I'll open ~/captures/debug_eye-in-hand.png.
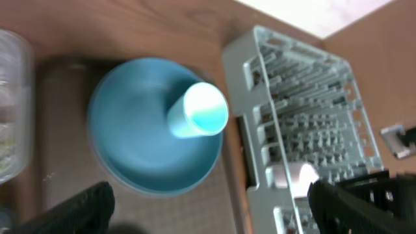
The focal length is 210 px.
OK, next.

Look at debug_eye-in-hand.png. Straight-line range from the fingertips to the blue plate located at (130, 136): 24.7 centimeters.
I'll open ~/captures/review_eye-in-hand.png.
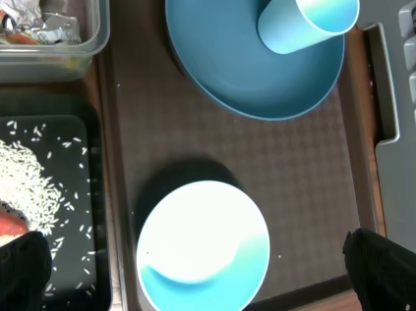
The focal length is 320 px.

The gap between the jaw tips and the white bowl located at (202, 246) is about 22.8 centimeters.
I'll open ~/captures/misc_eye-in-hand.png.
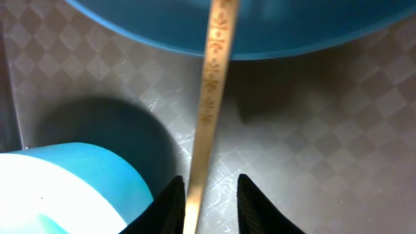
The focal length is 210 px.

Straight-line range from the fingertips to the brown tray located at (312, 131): 7.1 centimeters.
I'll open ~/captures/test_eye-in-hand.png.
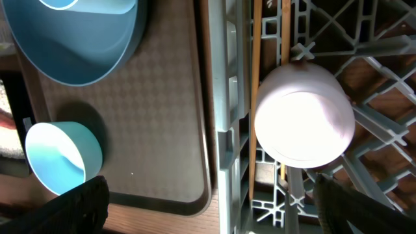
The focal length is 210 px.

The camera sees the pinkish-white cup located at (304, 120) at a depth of 12.3 centimeters.
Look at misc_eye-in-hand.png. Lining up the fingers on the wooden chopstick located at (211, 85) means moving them 0.2 centimeters right and 5.2 centimeters up.
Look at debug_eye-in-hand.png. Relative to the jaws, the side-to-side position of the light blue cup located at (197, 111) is 1.9 centimeters left.
